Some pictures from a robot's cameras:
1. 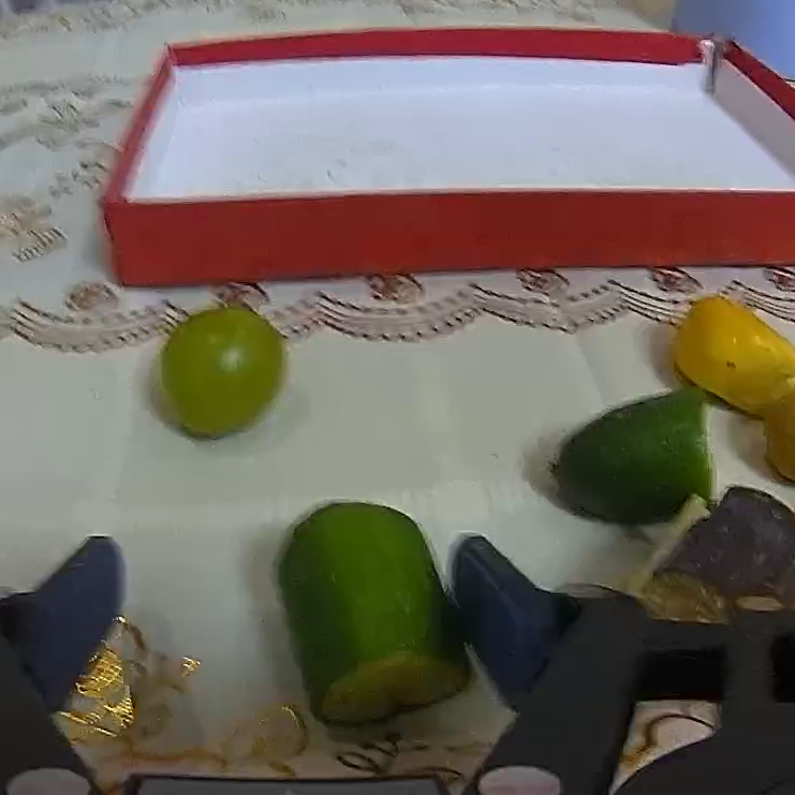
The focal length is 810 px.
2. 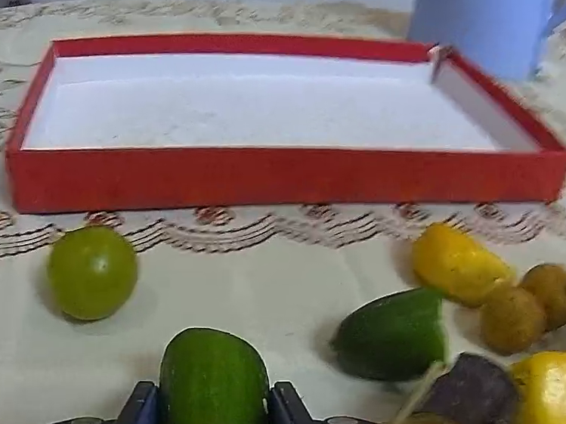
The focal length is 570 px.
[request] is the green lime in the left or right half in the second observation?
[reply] left
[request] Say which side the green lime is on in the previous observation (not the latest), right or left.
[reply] left
